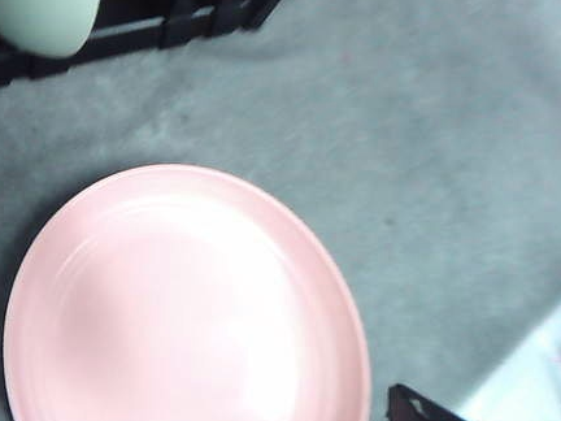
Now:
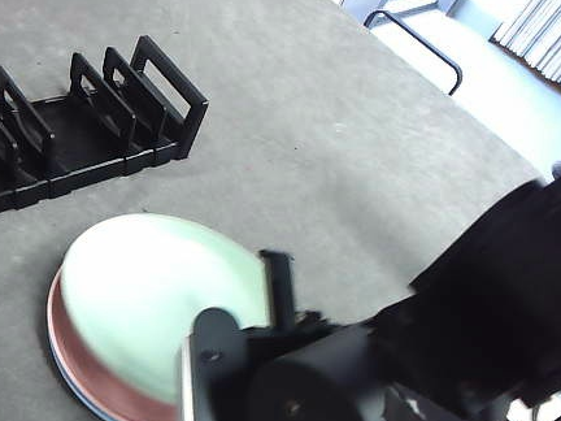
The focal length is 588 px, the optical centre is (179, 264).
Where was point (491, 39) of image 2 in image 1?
out of view
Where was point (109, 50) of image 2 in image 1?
out of view
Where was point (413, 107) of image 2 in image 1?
out of view
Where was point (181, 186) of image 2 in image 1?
[244, 79]
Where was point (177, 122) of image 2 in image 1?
out of view
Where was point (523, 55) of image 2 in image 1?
out of view
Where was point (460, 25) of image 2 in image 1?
out of view
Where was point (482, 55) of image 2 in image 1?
out of view
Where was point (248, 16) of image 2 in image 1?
out of view
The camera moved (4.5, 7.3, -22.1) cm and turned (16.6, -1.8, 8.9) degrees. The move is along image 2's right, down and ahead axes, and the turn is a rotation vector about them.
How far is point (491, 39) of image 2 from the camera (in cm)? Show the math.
Same point in image 1: out of view, so can't triangulate
Depth by eye ≈ 322.9 cm
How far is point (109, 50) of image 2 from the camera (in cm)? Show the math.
Same point in image 1: out of view, so can't triangulate
Depth by eye ≈ 66.0 cm
